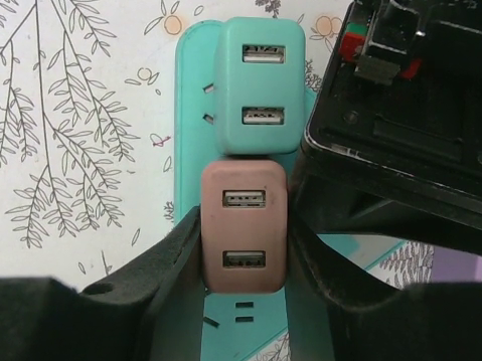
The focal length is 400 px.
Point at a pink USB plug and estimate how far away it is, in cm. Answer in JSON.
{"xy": [244, 193], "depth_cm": 11.5}
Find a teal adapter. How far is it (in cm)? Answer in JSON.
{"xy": [260, 70], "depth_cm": 11.4}
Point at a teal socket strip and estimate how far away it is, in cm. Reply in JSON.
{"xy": [242, 324], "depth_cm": 16.3}
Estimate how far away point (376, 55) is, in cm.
8.8
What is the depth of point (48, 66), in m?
0.17
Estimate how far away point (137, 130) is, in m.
0.18
